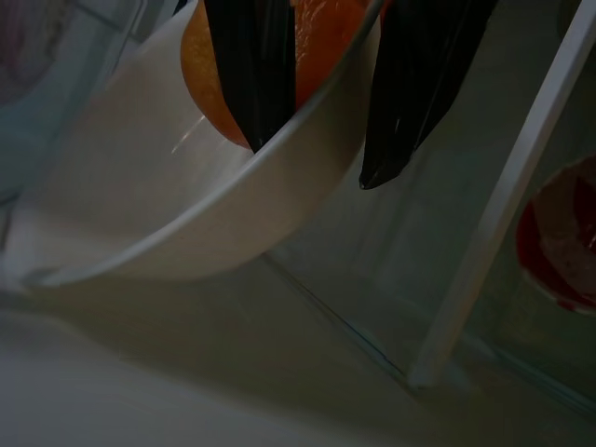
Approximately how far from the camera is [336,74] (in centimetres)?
7.2

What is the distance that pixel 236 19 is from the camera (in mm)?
68

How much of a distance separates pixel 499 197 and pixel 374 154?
0.225 ft

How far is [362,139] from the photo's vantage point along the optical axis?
9.0 centimetres

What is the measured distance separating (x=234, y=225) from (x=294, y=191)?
0.048 ft

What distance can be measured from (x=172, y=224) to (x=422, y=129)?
2.17 inches

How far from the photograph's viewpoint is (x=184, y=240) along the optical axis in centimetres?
7.9

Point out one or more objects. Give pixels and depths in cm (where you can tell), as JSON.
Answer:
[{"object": "white bowl", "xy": [213, 214], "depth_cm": 7.5}, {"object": "orange", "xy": [317, 37]}]

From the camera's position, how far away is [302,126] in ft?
0.233

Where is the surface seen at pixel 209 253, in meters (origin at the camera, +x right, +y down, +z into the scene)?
(-0.020, 0.008, 0.085)

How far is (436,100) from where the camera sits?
0.072m

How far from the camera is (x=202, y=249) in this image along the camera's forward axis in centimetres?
8.3

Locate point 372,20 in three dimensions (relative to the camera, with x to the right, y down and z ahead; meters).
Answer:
(0.015, -0.040, 0.077)

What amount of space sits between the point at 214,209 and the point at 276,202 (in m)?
0.013

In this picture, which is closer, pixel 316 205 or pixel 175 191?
pixel 316 205

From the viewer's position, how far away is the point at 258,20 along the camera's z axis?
74 millimetres
